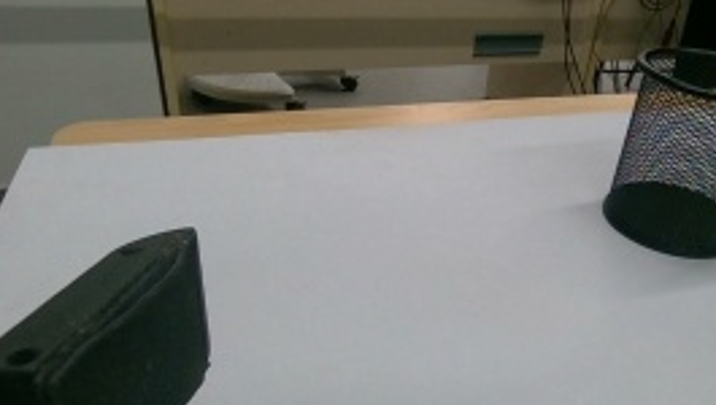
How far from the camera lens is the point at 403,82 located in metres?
2.119

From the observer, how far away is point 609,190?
358mm

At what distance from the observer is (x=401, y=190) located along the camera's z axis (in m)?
0.375

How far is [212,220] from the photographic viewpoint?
0.338 metres

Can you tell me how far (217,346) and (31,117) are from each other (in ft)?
4.254

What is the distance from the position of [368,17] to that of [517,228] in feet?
4.054

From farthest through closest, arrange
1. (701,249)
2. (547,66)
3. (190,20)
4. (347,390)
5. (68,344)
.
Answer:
(547,66)
(190,20)
(701,249)
(347,390)
(68,344)

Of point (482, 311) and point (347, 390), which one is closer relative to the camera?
point (347, 390)

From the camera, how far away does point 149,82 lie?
138.1 centimetres

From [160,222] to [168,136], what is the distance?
0.548ft

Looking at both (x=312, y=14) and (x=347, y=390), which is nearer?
(x=347, y=390)

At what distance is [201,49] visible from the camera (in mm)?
1419

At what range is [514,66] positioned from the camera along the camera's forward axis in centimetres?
168.0

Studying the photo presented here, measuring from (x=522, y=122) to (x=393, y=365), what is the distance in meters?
0.302

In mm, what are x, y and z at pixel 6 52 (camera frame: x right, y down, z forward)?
(-720, -309, 1272)

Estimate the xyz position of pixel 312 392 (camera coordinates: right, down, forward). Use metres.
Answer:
(-0.018, 0.075, 0.231)

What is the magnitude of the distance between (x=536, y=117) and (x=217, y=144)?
265 mm

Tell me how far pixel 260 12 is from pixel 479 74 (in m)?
0.764

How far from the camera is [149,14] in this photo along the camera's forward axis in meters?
1.316

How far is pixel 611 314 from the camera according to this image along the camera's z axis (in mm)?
274

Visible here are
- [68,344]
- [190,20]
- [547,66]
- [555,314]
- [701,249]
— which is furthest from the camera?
[547,66]

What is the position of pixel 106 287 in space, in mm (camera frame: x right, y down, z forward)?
(-31, 11, 76)
